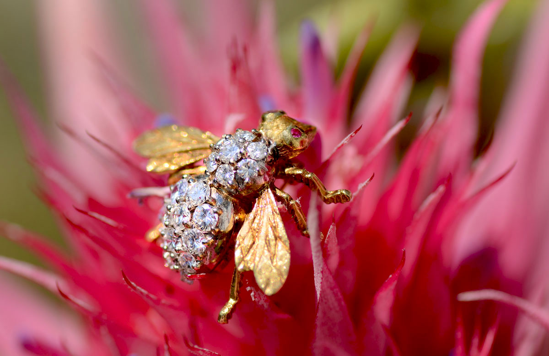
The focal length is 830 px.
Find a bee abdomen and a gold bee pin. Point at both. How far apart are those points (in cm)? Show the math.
Bee abdomen: at (195, 223), depth ≈ 6.8 cm
Gold bee pin: at (231, 198), depth ≈ 6.9 cm
Offset across the image ≈ 0.4 cm
Depth offset = 6.9 - 6.8 = 0.1 cm
Total distance = √(offset across the image² + depth offset²) = √(0.4² + 0.1²) = 0.4 cm
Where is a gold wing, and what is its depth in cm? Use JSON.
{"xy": [264, 244], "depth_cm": 6.6}
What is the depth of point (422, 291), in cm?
8.0
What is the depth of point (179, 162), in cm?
7.6
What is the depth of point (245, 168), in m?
0.067
